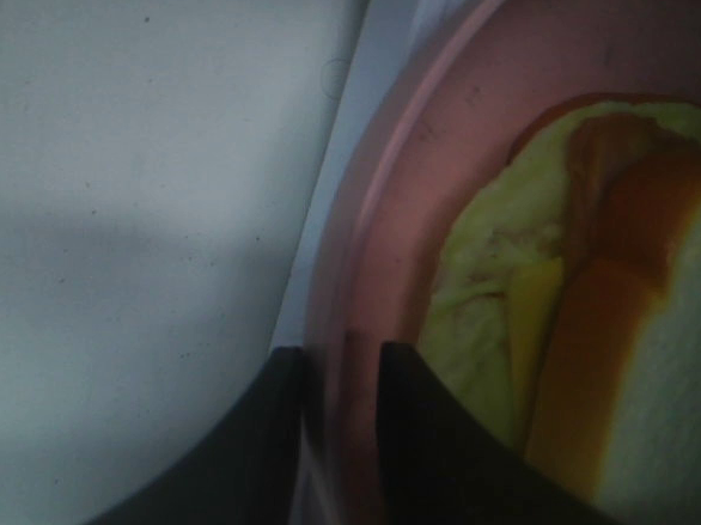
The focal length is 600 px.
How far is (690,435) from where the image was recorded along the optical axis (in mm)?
161

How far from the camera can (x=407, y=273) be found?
0.149m

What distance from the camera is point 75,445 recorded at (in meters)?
0.187

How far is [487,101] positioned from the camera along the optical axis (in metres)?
0.151

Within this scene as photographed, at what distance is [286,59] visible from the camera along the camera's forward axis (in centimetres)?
19.1

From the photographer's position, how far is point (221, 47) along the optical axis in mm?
181

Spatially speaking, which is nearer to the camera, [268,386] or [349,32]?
[268,386]

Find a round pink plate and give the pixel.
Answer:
(437, 150)

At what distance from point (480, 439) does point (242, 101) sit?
0.138 meters

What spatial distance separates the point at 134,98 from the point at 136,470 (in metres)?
0.118

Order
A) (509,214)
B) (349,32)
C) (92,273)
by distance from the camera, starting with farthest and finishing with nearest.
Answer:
(349,32)
(92,273)
(509,214)

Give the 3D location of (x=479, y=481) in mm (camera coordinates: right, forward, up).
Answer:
(15, 73, -26)

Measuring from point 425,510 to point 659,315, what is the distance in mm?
96

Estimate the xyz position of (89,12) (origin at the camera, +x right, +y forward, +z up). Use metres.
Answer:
(-0.072, 0.162, 0.069)

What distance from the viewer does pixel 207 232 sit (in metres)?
0.192

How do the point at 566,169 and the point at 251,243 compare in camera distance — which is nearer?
the point at 566,169

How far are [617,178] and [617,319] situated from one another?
0.041m

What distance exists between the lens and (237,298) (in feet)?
0.663

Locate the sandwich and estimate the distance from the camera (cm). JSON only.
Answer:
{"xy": [580, 330], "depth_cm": 15.4}
